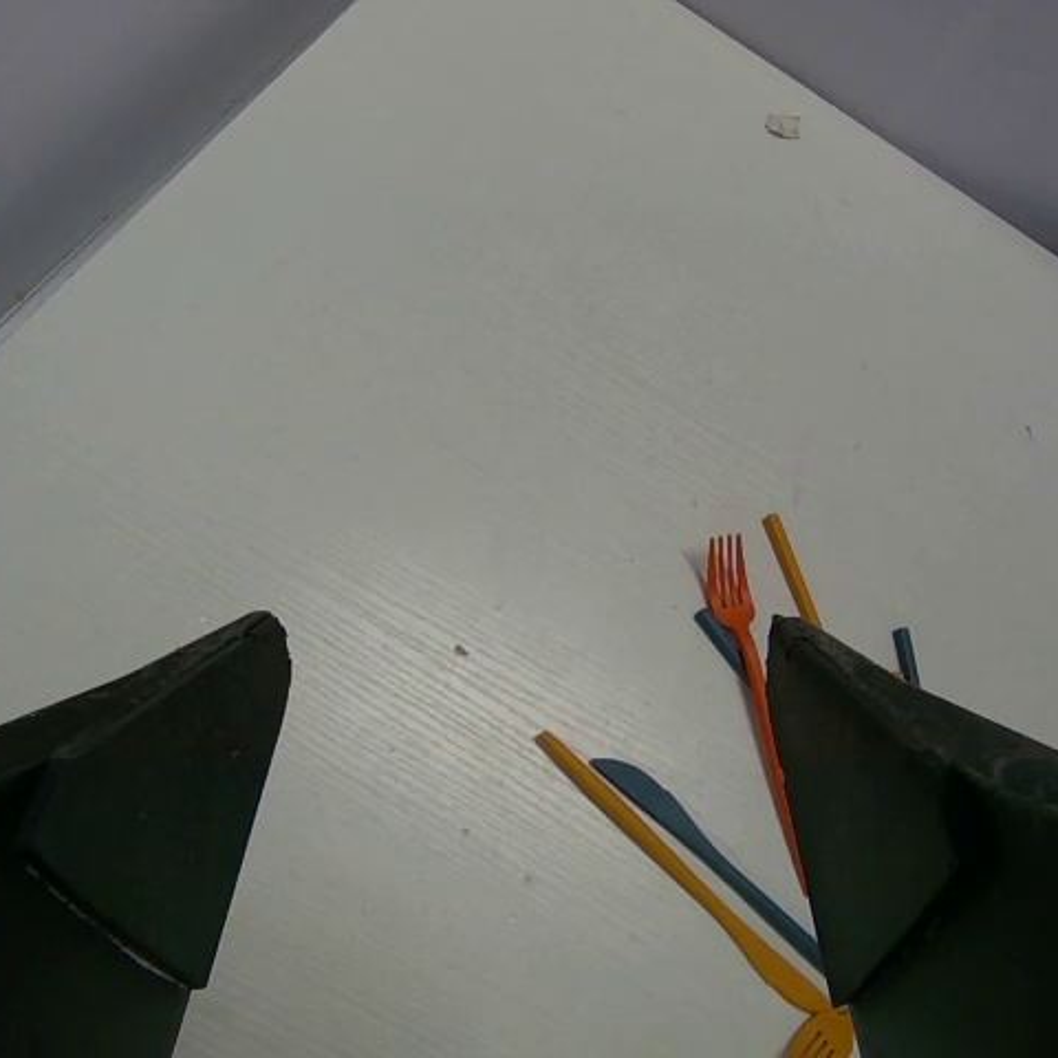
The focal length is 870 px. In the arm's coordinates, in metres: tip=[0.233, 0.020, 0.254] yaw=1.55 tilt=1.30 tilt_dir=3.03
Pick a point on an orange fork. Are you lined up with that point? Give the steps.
Orange fork: pixel (730, 594)
Going straight down, the gripper lands at: (354, 793)
Error right in the image ≈ 0.181 m
Error up in the image ≈ 0.108 m
Image right, in the arm's axes = (cos(yaw), sin(yaw)) = (cos(1.55), sin(1.55)) = (0.021, 1.000)
Image up, in the arm's axes = (-sin(yaw), cos(yaw)) = (-1.000, 0.021)
Move = error right · image right + error up · image up = 0.181 · (0.021, 1.000) + 0.108 · (-1.000, 0.021) = (-0.104, 0.183) m
Target = tip + move = (0.233, 0.020) + (-0.104, 0.183) = (0.129, 0.203) m
Distance to move = √((-0.104)² + 0.183²) = 0.210 m
Lined up (within 0.02 m)? 0.210 ≥ 0.02, so no
